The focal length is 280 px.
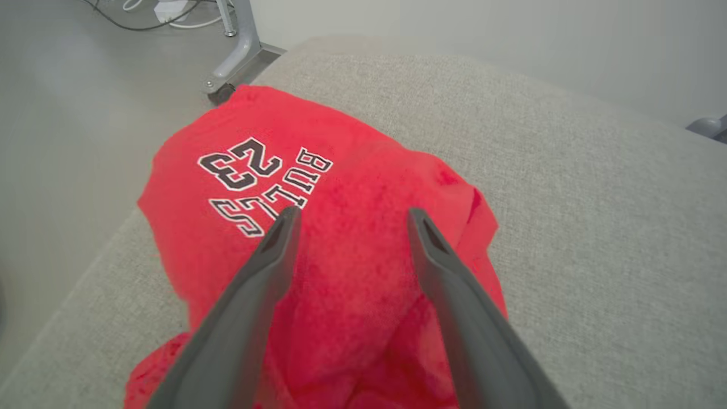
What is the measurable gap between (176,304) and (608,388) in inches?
8.83

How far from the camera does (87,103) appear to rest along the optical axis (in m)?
0.720

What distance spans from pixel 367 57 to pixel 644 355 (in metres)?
0.293

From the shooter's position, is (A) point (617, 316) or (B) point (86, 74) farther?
(B) point (86, 74)

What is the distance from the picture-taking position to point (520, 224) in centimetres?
17.1

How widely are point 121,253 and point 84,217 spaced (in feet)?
1.834

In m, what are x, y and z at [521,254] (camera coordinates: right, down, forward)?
(0.092, 0.034, 0.160)

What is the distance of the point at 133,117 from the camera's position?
0.705 m

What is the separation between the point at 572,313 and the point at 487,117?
148 mm

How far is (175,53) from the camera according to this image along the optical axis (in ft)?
2.713

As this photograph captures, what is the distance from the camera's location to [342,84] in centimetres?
24.7

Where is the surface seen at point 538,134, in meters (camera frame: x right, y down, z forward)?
(0.136, -0.048, 0.213)

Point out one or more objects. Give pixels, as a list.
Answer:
- caster [221, 94]
- garment [352, 267]

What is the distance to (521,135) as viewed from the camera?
21.2cm

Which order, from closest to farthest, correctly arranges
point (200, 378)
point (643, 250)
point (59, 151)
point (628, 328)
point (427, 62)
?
point (200, 378), point (628, 328), point (643, 250), point (427, 62), point (59, 151)

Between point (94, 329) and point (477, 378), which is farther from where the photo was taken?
point (94, 329)

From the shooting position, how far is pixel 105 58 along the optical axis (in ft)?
2.659

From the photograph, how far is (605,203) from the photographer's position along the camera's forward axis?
18.0 centimetres
